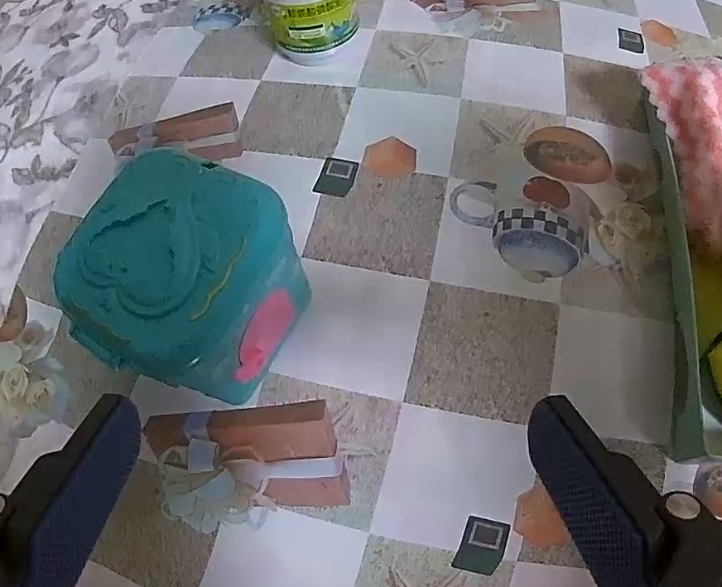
Point [291, 257] has a depth from the camera of twenty centimetres.
As the crow flies, point [318, 277] to point [643, 309] is seventeen centimetres.
The camera is separated from point [291, 258] by twenty centimetres.
Comparing point [318, 277] and point [151, 345], the smaller distance from the camera belongs to point [151, 345].
Point [643, 309] lies at roughly twenty-three centimetres from the camera.
From point [377, 397] to point [291, 257] it is eight centimetres.
